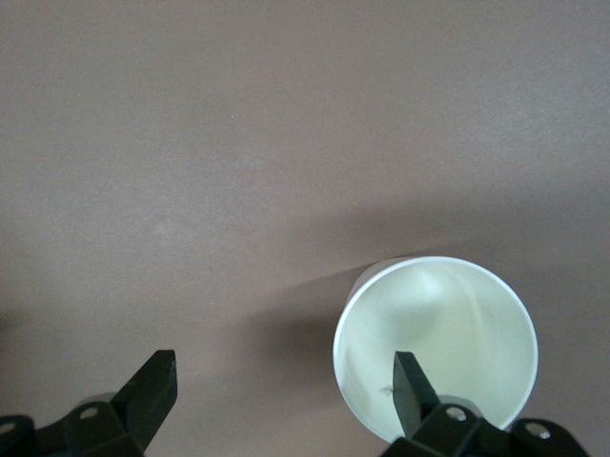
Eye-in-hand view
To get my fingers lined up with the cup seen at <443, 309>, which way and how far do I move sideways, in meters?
Right: 0.088 m.

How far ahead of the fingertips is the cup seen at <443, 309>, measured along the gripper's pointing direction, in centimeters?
Approximately 4.9 cm.

